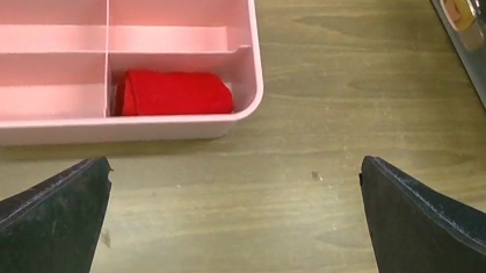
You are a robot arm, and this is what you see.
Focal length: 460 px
Input: If every pixel's y were replaced by height minus y, which side would the pink tray located at (28, 59) land on, right or left?
Output: left
Input: For the shortest reach from an image edge to the pink tray located at (28, 59), should the arm enter from the right or left edge?
Output: left
